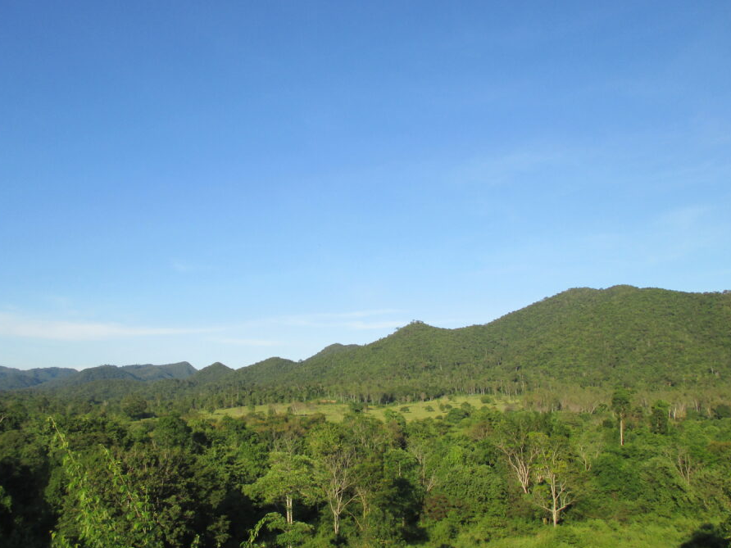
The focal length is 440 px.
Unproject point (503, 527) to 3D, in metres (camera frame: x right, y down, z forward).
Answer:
(10.58, 19.68, 33.84)

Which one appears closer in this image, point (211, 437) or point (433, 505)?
point (433, 505)

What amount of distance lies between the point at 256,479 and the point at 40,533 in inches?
668

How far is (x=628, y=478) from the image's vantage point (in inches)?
1647

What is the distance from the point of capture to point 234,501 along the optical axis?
1295 inches

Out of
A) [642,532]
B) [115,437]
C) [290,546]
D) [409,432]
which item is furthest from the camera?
[409,432]

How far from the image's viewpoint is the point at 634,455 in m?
50.0

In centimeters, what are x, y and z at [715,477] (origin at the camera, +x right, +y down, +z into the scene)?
(2274, 1340, 2898)

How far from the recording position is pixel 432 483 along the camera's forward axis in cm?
4028

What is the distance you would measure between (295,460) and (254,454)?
44.4 ft

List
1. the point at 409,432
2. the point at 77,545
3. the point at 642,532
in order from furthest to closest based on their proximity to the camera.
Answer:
the point at 409,432 > the point at 642,532 > the point at 77,545

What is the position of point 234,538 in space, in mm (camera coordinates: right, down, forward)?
(-9008, 18326, 29853)

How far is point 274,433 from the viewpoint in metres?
69.6

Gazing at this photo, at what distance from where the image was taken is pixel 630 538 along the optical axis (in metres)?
31.8

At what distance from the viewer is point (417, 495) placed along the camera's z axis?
1461 inches

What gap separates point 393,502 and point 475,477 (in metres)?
9.37

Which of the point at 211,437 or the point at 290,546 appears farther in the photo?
the point at 211,437

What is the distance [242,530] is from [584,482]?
30.1 meters

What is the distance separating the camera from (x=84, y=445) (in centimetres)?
4576

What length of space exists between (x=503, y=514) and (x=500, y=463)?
30.9ft

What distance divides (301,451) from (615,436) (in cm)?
4332

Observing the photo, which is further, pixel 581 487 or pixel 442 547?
pixel 581 487

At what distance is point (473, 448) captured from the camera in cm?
5414
